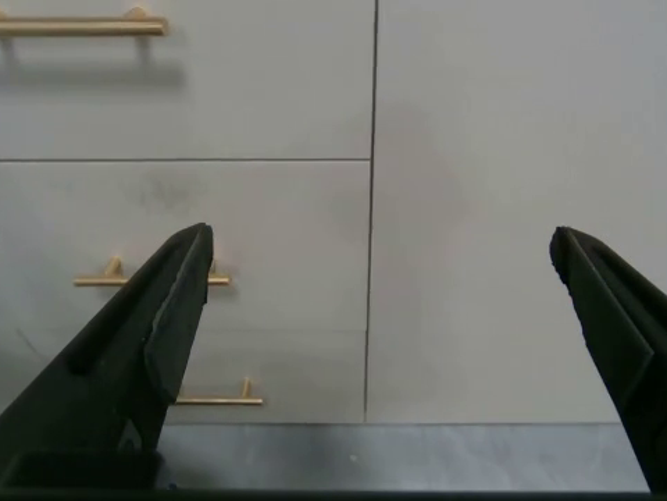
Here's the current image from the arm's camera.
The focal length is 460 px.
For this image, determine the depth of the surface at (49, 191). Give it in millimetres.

375 mm, roughly.

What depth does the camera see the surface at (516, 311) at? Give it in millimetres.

461 mm or so.

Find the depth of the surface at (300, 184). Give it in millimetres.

It's 361 mm away.

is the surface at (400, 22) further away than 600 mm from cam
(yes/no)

no

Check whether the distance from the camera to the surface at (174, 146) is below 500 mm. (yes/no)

yes

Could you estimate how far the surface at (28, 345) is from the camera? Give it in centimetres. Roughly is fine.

Roughly 53 cm.

